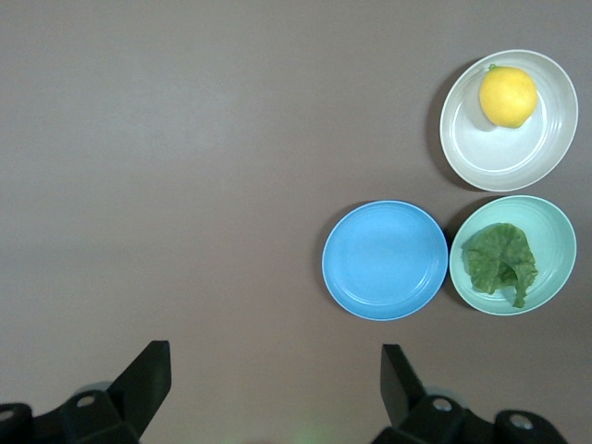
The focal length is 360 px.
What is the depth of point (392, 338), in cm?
61.6
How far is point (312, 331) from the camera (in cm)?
61.5
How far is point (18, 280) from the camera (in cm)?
59.9
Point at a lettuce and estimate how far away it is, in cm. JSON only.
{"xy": [499, 262], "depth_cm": 56.8}
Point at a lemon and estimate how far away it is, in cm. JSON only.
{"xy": [508, 95], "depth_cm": 46.8}
